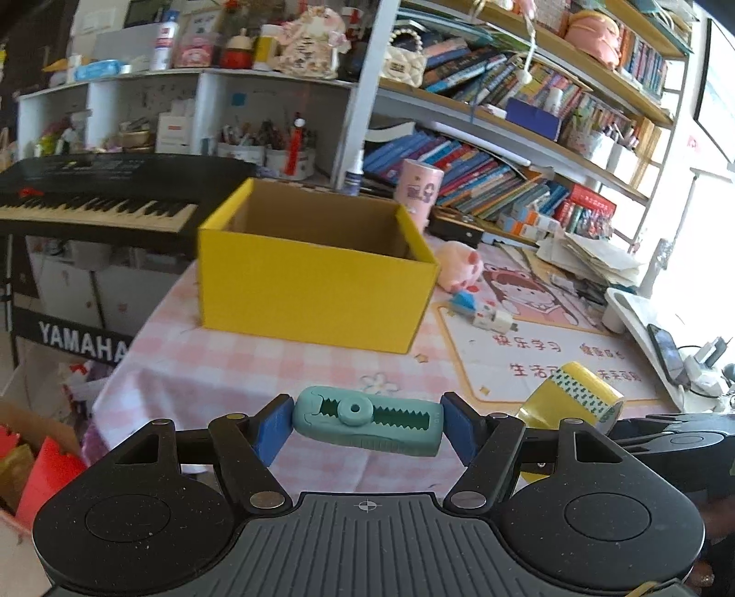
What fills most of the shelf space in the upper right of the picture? Mostly books, with some small items among them.
What's the depth to the yellow box at (x=317, y=294)? Answer in cm. Digits only. 33.4
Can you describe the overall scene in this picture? A black gripper is holding a small item over a desk covered with a pink and white checked cloth. An open box stands on the desk, with a keyboard instrument to the left and crowded shelves of books and trinkets behind. On the right are papers, a phone and other clutter near a bright window.
What is the distance between the spot at pixel (x=437, y=140) and the teal cutter at (x=368, y=420), measured point to point? Answer in cm. Digits only. 84.4
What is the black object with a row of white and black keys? It is an electronic piano keyboard.
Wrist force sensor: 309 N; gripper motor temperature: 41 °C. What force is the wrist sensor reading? 309 N
